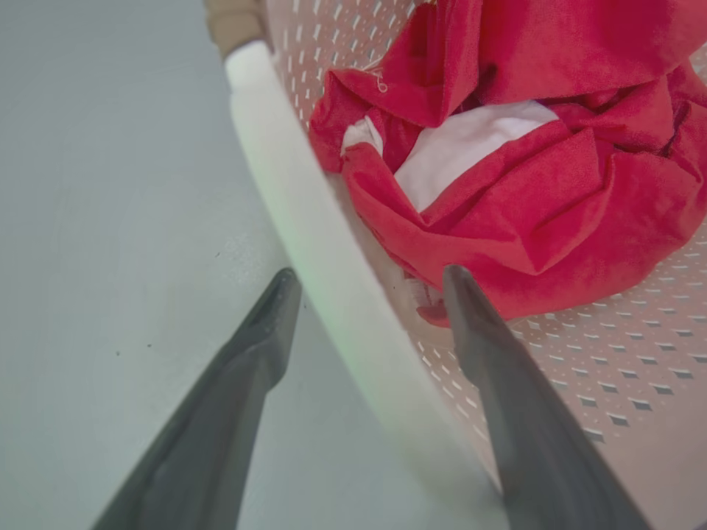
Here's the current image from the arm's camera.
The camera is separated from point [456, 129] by 18.9 centimetres.
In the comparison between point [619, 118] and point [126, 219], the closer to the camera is point [619, 118].
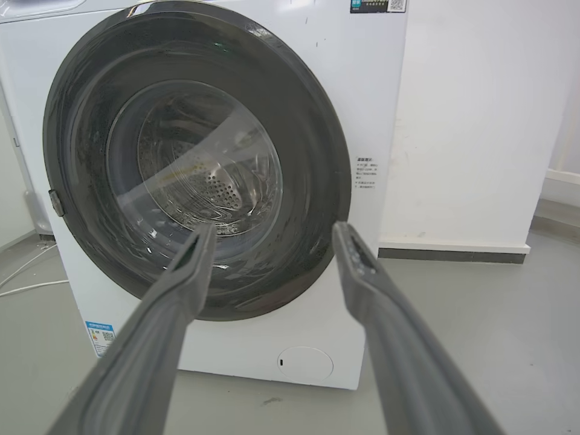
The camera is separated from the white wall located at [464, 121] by 97.0 centimetres.
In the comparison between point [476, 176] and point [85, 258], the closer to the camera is point [85, 258].
